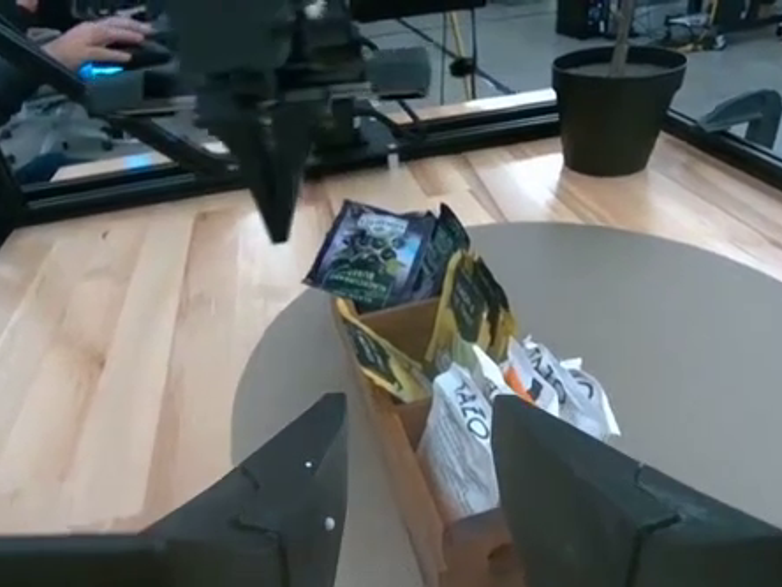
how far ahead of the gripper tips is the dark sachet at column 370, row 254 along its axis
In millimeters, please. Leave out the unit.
233

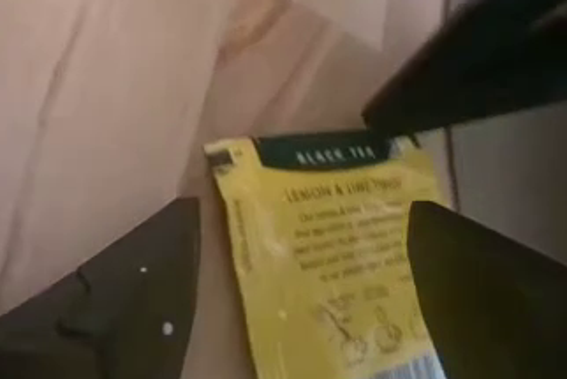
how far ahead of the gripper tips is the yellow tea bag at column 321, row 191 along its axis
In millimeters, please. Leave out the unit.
17

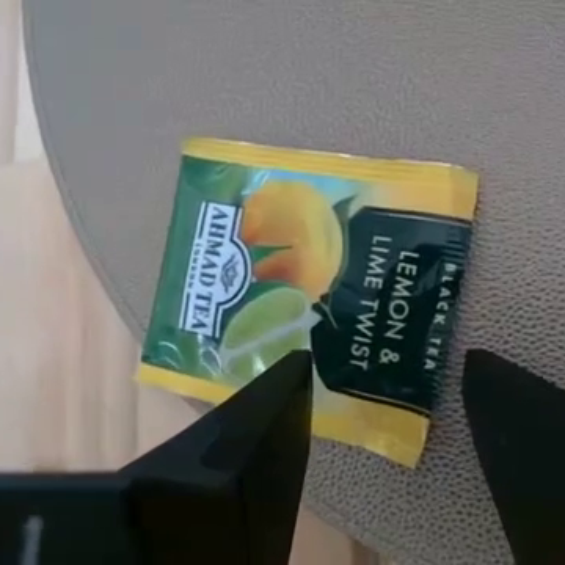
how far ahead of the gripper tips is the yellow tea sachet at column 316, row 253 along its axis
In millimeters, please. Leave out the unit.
13

